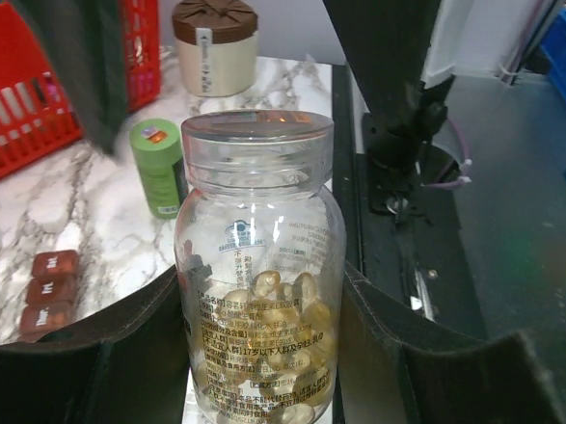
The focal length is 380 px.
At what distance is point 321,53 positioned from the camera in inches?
28.77

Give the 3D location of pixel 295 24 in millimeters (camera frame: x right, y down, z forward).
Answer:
(23, -341, 690)

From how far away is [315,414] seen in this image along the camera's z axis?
11.6 centimetres

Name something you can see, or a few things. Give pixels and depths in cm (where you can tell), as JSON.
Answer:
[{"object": "brown lid", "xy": [216, 19], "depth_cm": 53.2}, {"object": "clear pill bottle", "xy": [258, 274]}, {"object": "dark red-brown pill organiser strip", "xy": [50, 291], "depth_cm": 34.7}]

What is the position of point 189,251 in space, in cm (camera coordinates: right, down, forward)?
(-2.5, 1.1, 9.9)

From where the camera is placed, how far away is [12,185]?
0.45m

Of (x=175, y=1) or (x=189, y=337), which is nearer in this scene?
(x=189, y=337)

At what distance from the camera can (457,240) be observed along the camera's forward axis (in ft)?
1.49

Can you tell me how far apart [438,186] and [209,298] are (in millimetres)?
473

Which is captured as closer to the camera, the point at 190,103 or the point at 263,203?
the point at 263,203

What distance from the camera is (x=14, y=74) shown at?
15.45 inches

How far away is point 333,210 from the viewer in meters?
0.10

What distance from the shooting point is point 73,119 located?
48.0cm

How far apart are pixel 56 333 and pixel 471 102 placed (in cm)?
71.0

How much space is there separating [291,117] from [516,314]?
40.5cm

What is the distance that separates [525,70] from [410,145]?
0.41m

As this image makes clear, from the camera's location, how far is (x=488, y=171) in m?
0.54

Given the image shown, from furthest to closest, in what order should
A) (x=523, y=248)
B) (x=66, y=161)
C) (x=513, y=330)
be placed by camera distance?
(x=66, y=161) → (x=523, y=248) → (x=513, y=330)
